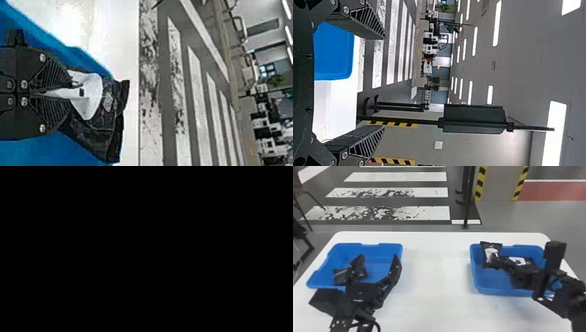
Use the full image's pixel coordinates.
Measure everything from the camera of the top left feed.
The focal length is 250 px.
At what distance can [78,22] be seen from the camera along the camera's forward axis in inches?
16.14

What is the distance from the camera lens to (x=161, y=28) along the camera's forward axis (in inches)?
116.05

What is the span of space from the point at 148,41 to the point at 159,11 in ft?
2.326

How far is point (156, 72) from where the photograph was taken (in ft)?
8.140

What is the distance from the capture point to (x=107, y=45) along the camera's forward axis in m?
0.469

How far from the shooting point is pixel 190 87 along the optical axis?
10.963ft

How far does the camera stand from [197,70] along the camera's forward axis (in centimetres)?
387.6

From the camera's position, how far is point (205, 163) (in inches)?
120.50

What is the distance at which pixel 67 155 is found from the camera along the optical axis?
0.277 m

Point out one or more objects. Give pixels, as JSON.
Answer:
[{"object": "white-labelled black pouch", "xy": [100, 140]}]

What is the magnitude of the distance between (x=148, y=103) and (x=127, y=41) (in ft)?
5.380

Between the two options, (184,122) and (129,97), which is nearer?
(129,97)

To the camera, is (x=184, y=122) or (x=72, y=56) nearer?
(x=72, y=56)

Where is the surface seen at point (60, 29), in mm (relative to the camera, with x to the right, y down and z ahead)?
(-128, -79, 367)

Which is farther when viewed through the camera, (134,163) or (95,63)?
(134,163)

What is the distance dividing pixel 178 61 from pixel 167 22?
0.535m

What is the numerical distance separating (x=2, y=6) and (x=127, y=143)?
305 millimetres

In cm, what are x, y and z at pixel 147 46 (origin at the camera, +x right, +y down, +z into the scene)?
(0.6, -35.9, 246.5)
